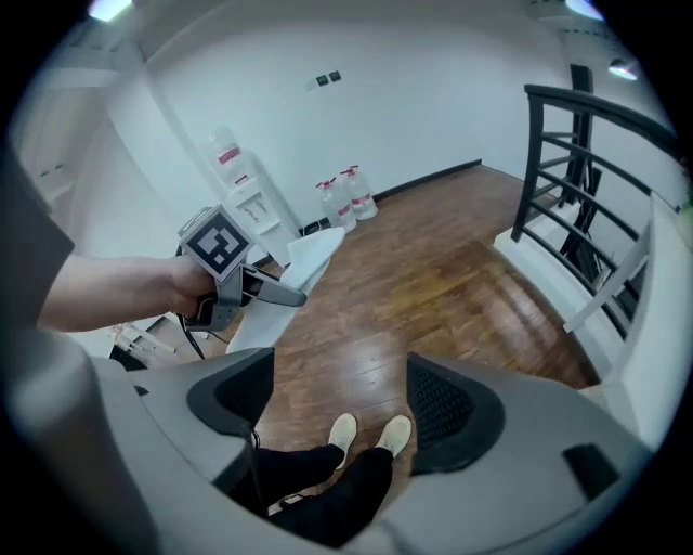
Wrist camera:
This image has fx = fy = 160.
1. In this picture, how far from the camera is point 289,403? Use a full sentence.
In camera coordinates, point 289,403 has a depth of 2.7 ft.
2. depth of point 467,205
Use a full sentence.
Along the camera's viewing axis, point 467,205 is 4.5 ft out.
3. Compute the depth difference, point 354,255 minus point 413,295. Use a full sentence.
From the camera, point 354,255 is more distant than point 413,295 by 1.4 ft.
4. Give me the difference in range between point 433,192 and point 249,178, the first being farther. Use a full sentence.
With point 249,178 set to zero depth, point 433,192 sits at 1.7 ft.
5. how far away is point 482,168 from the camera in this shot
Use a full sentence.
The distance from the camera to point 482,168 is 5.7 ft.
